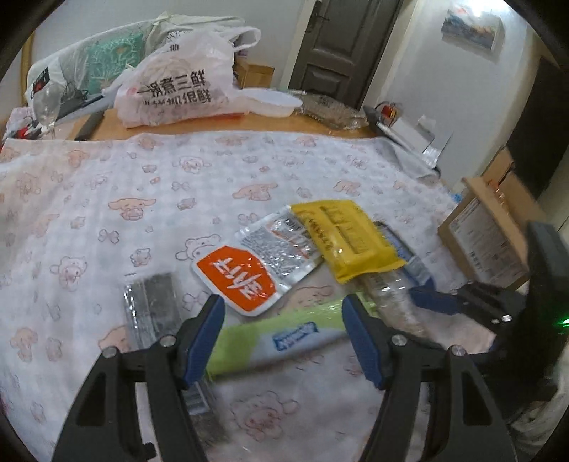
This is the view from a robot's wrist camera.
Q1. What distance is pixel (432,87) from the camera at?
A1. Roughly 47.0 in.

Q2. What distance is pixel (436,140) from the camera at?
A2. Roughly 53.3 in.

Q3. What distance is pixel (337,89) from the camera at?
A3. Roughly 68.7 in.

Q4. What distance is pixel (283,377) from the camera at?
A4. Roughly 4.8 in.

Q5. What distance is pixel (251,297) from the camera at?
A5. Roughly 5.9 in.

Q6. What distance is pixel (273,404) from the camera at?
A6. Roughly 4.3 in.

